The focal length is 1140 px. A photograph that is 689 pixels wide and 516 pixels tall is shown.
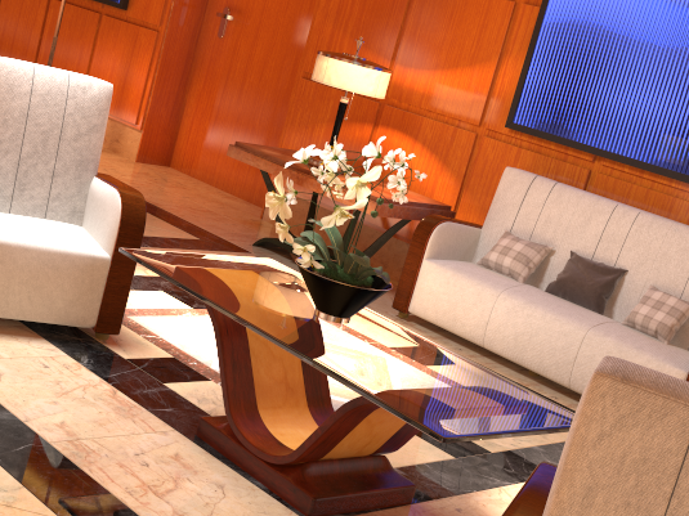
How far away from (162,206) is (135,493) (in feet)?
14.6

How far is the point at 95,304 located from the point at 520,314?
7.42 feet

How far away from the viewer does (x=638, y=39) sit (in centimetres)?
611

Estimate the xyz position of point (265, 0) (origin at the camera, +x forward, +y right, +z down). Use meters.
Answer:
(8.60, -0.60, -1.95)

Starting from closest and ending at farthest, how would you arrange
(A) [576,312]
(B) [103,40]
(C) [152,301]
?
(C) [152,301] < (A) [576,312] < (B) [103,40]

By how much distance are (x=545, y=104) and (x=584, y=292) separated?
1.23 m

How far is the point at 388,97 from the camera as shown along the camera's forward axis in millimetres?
7293

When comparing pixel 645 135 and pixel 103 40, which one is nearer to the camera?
pixel 645 135

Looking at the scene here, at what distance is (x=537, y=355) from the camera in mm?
5639

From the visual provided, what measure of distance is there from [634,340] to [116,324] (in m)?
2.45

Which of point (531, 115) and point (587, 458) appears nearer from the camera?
point (587, 458)

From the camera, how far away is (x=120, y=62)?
9157 mm

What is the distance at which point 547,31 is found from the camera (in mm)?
6474

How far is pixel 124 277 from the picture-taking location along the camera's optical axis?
4.43m

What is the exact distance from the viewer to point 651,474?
2.07 metres

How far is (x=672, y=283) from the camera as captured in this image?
5.65 meters

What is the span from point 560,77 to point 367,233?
5.58 ft

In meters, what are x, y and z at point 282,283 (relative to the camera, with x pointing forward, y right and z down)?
(4.10, -0.22, 0.09)

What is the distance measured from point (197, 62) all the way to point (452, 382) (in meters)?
6.16

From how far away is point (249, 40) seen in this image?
28.6 ft

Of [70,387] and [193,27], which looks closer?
[70,387]

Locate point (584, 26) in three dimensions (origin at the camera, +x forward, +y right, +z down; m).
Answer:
(6.32, 1.32, -1.28)

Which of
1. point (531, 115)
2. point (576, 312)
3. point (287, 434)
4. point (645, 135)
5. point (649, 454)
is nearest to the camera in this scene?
point (649, 454)
